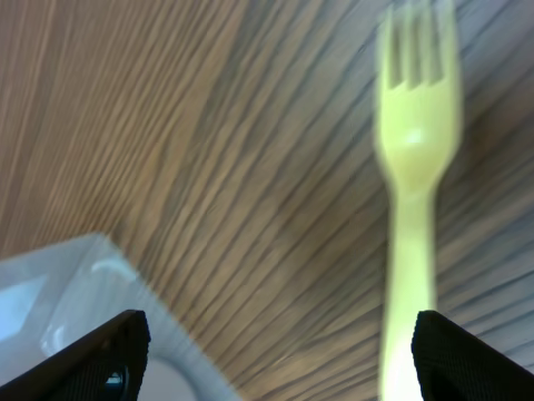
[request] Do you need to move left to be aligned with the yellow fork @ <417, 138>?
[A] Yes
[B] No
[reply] [B] No
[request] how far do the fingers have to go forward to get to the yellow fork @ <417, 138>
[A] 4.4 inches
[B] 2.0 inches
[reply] [B] 2.0 inches
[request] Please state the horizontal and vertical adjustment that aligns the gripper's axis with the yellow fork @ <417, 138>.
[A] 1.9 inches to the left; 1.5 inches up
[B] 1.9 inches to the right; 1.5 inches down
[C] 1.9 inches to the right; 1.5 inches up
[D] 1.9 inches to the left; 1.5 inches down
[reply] [C] 1.9 inches to the right; 1.5 inches up
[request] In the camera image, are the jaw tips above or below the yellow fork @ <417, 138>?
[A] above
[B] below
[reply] [B] below
